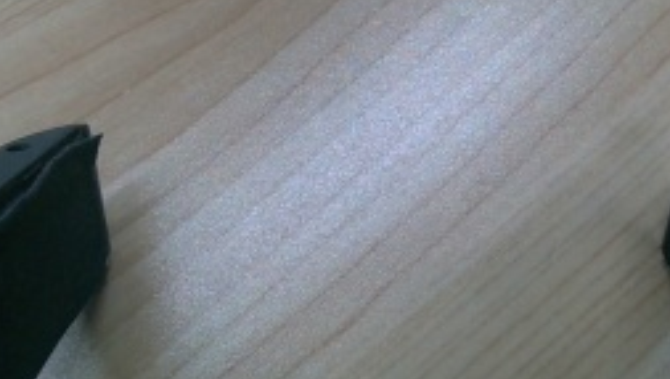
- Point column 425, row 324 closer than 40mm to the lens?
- no
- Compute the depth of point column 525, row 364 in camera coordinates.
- 91mm
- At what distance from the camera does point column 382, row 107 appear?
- 106mm
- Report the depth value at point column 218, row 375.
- 91mm
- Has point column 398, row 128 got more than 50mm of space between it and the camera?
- yes
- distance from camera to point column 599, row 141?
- 104mm
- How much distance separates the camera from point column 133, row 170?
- 103mm
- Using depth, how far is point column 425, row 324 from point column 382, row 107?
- 40mm
